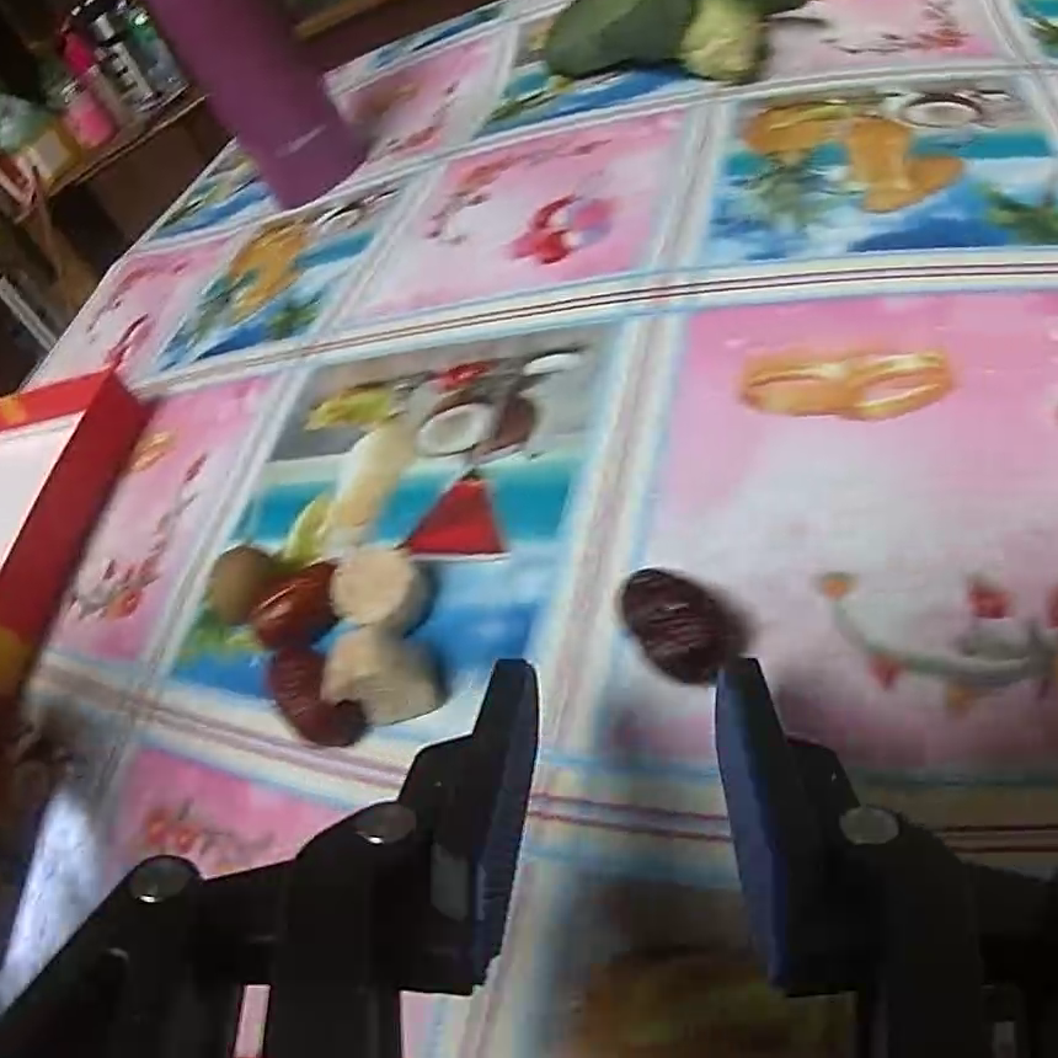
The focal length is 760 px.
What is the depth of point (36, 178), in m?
1.35
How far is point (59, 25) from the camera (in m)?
1.27
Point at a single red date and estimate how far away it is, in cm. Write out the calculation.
Location: (674, 626)
Endpoints: (643, 659), (715, 588)
Span in pixels = sqrt((715 - 643)**2 + (659 - 588)**2) = 101 px
Actual span ~ 1.9 cm
Depth = focal length * actual span / span in pixels = 760 * 1.9 / 101 = 14.3 cm
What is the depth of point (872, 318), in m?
0.19
